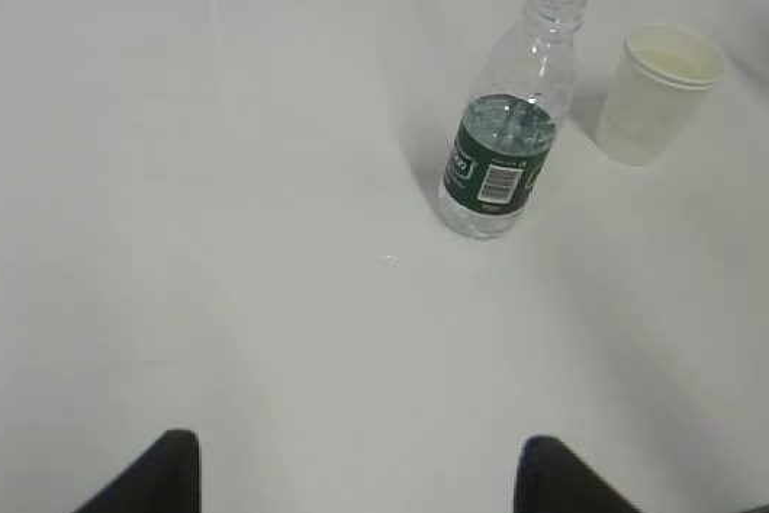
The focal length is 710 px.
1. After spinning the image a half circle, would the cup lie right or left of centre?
left
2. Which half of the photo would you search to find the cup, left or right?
right
